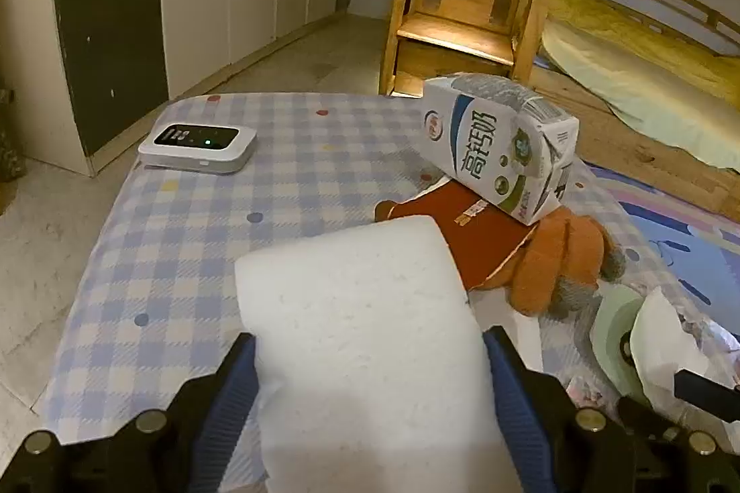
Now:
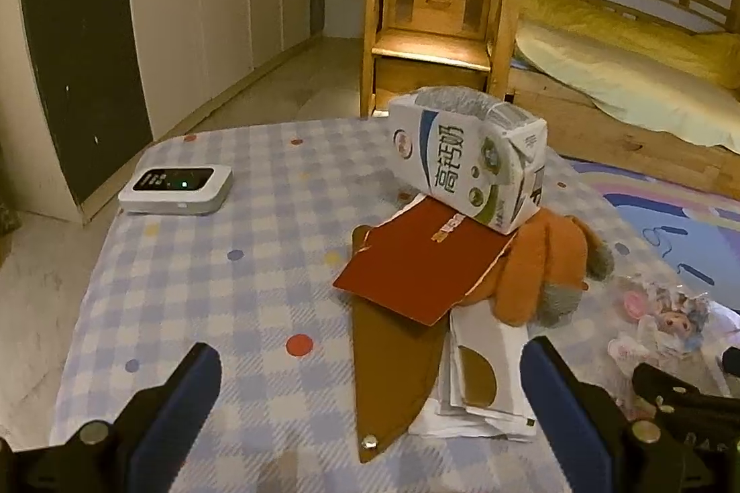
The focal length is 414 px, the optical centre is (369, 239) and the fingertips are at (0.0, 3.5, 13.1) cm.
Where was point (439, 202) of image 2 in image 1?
[463, 187]
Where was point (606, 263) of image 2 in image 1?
[618, 267]
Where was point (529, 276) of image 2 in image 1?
[546, 269]
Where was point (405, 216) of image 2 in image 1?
[429, 196]
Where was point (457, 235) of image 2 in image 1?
[479, 221]
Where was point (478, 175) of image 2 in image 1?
[506, 165]
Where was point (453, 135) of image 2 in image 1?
[485, 123]
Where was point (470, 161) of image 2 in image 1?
[500, 149]
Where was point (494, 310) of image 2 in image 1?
[509, 298]
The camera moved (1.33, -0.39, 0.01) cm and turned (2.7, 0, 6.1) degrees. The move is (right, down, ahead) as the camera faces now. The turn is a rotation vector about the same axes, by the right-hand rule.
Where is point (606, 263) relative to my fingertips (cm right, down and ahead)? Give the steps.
In image 1: (618, 267)
Lens distortion: too large to triangulate
Estimated depth ~ 25.4 cm
Right of the camera ~ 16.5 cm
Down from the camera ~ 1.7 cm
From the fingertips = (right, down, depth) - fingertips = (16.5, 1.7, 25.4) - (0.0, 3.5, 13.1) = (16.5, -1.8, 12.3) cm
If I closed now, would that point be between the fingertips? no
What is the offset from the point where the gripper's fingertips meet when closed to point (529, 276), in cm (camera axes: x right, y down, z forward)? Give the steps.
In image 1: (546, 269)
Lens distortion: too large to triangulate
Estimated depth ~ 22.1 cm
Right of the camera ~ 9.0 cm
Down from the camera ~ 2.1 cm
From the fingertips = (right, down, depth) - fingertips = (9.0, 2.1, 22.1) - (0.0, 3.5, 13.1) = (9.0, -1.4, 9.0) cm
If I closed now, would that point be between the fingertips? no
